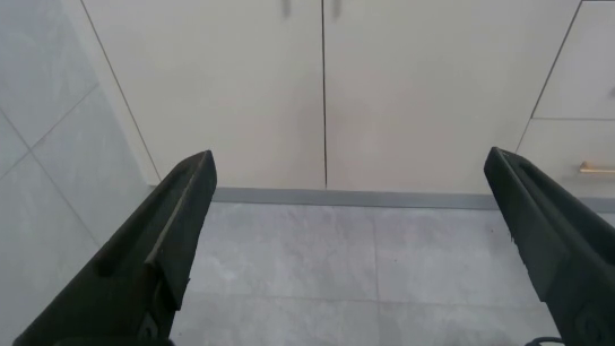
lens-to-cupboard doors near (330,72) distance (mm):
693
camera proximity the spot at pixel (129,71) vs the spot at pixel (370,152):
spot at pixel (129,71)
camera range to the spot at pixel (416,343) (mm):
771
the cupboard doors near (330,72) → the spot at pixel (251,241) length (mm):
499
